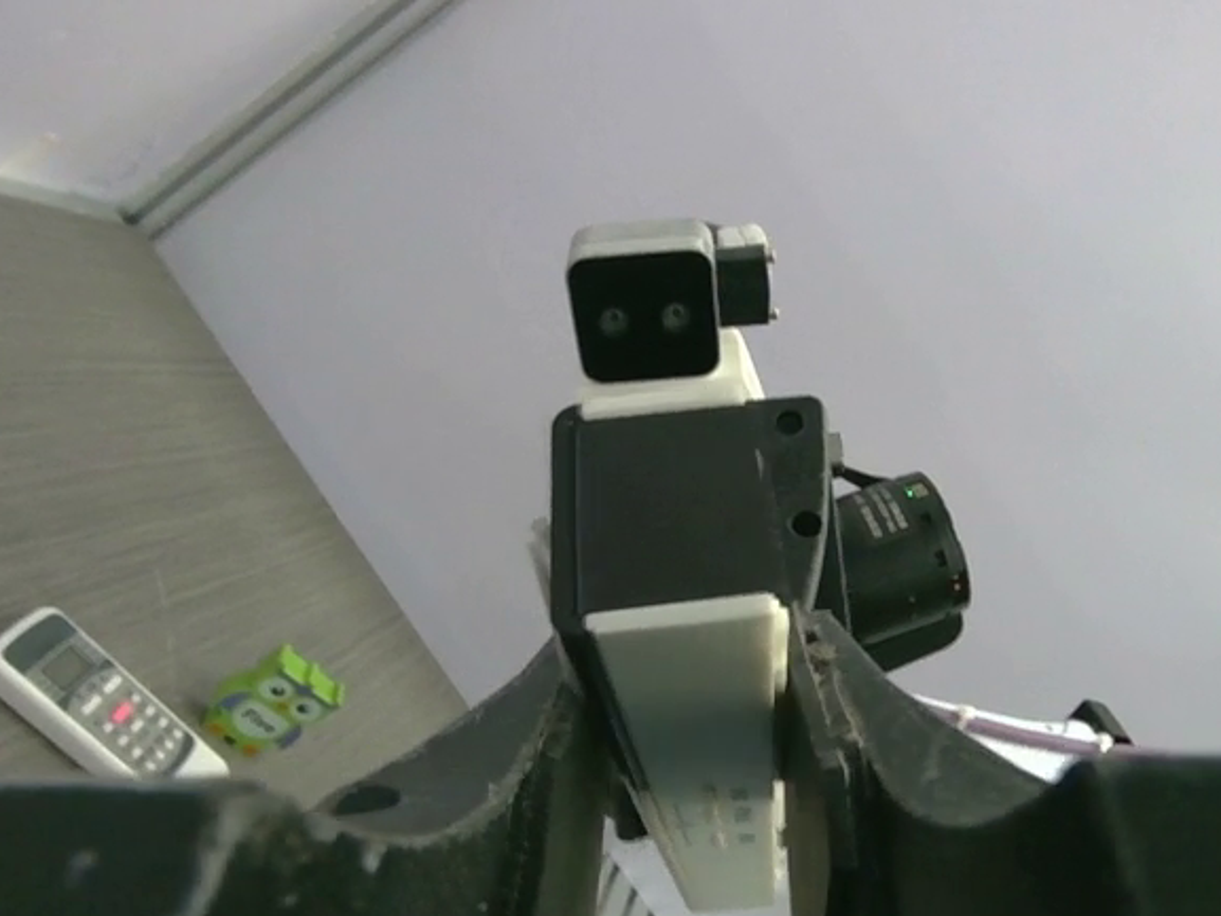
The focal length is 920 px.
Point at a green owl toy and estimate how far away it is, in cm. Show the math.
Position in the image: (280, 697)
Opposite edges: (245, 672), (298, 738)
Size in the image = √((298 − 245)² + (738 − 672)²) = 85 px
Actual size ≈ 5.2 cm
Distance from the camera = focal length × actual size ÷ size in the image = 920 × 5.2 ÷ 85 = 56.3 cm
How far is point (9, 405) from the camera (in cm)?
54.9
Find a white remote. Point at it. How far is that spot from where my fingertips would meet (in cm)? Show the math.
Where the fingertips would meet: at (706, 622), depth ≈ 14.9 cm
White remote: at (43, 665), depth ≈ 45.0 cm
Forward = object depth − fingertip depth = 45.0 − 14.9 = 30.1 cm
Right of the fingertips ≈ -33.6 cm
Down from the fingertips ≈ 5.9 cm
Total distance = √(forward² + right² + down²) = √(30.1² + (-33.6)² + 5.9²) = 45.5 cm
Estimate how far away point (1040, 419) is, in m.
0.789
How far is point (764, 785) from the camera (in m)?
0.123
